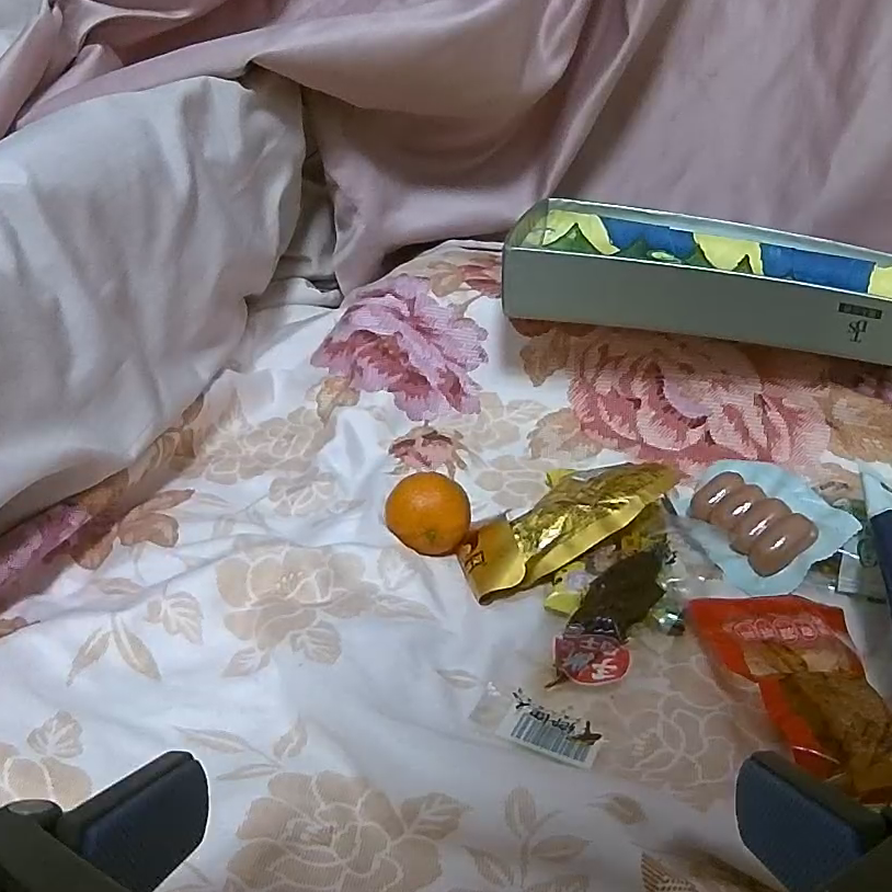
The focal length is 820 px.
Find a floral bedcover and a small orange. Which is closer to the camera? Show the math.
Floral bedcover: pixel (228, 601), depth ≈ 30.6 cm
Small orange: pixel (429, 506), depth ≈ 34.3 cm
Comparison: 30.6 < 34.3
Answer: floral bedcover
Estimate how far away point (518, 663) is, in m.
0.295
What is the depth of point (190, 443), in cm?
41.9
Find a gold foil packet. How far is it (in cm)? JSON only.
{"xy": [507, 556], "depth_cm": 33.1}
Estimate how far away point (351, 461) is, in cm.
42.1
